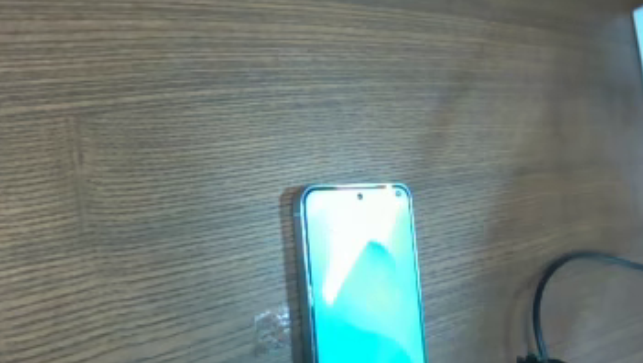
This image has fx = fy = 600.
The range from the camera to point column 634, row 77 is 51.4 cm.
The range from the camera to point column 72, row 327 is 19.9 cm.
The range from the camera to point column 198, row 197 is 23.8 cm.
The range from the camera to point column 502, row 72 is 39.2 cm.
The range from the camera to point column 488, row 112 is 37.6 cm.
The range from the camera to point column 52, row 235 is 19.8 cm.
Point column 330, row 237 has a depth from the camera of 27.0 cm.
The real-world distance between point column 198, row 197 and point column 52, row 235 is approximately 6.1 cm.
